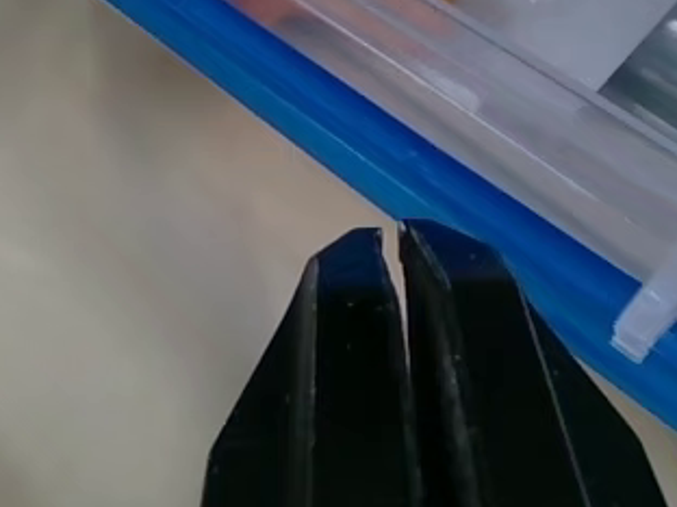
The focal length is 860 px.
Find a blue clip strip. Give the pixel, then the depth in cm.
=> (387, 159), 12.8 centimetres
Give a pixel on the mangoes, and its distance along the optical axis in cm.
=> I can't spot any mangoes.
